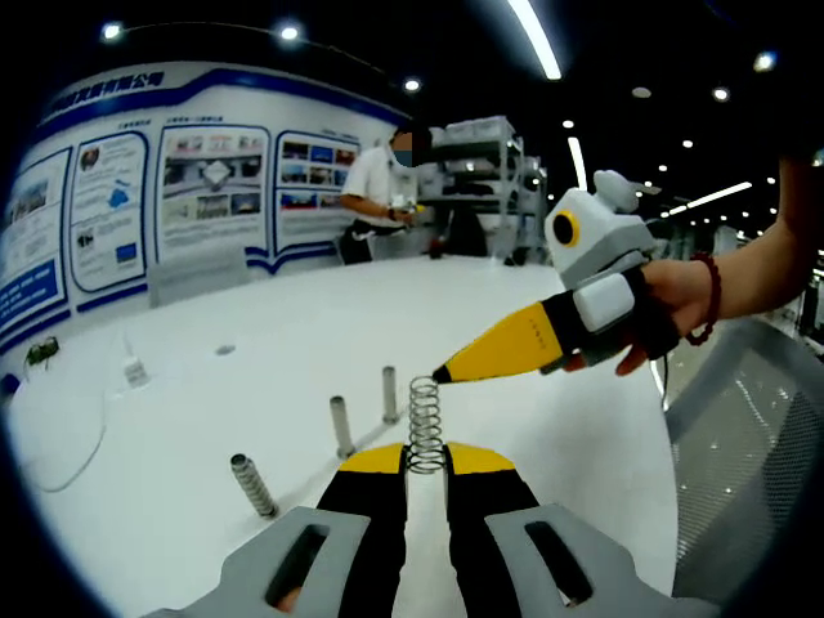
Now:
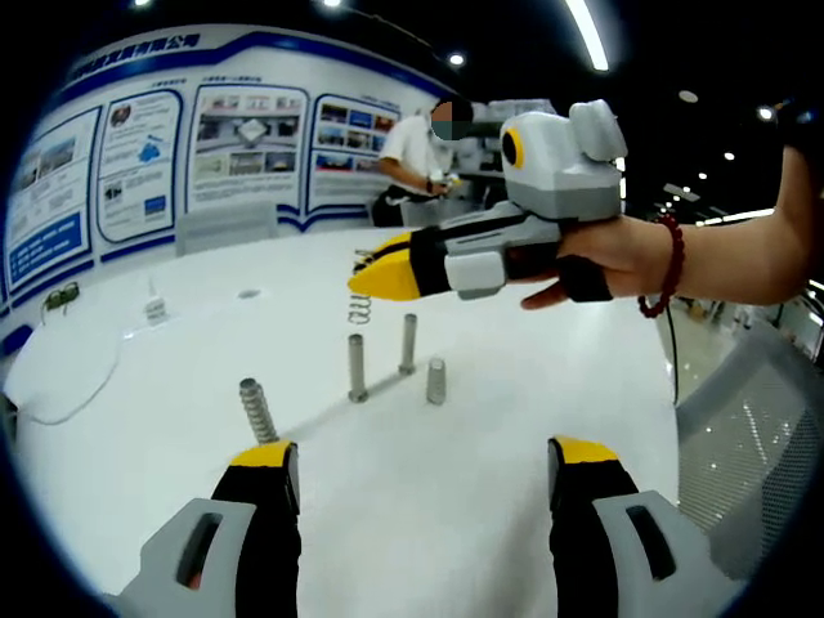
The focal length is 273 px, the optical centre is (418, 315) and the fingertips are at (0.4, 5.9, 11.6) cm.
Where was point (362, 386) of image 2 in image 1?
[349, 443]
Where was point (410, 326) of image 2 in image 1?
[388, 378]
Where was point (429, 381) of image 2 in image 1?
[413, 427]
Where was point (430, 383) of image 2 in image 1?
[415, 428]
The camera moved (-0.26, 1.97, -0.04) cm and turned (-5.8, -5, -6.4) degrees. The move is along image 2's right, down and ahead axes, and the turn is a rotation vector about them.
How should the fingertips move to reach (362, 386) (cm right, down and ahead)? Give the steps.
Same point in image 1: (349, 443)
Lens distortion: too large to triangulate
Depth by eye ≈ 21.4 cm
Right of the camera ≈ -4.5 cm
Down from the camera ≈ 5.8 cm
Offset = (right, down, depth) − fingertips = (-4.5, 5.8, 21.4) − (0.4, 5.9, 11.6) = (-4.9, -0.1, 9.8) cm
Is that point where the fingertips would close? no
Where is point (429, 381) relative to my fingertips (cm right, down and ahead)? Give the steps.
Same point in image 1: (413, 427)
Lens distortion: too large to triangulate
Depth by eye ≈ 24.1 cm
Right of the camera = (x − centre x) × depth ÷ focal length = (429 − 418) × 24.1 ÷ 273 = 1.0 cm
Down from the camera = (y − centre y) × depth ÷ focal length = (381 − 315) × 24.1 ÷ 273 = 5.8 cm
Offset = (right, down, depth) − fingertips = (1.0, 5.8, 24.1) − (0.4, 5.9, 11.6) = (0.6, -0.1, 12.5) cm
Is that point where the fingertips would close? no
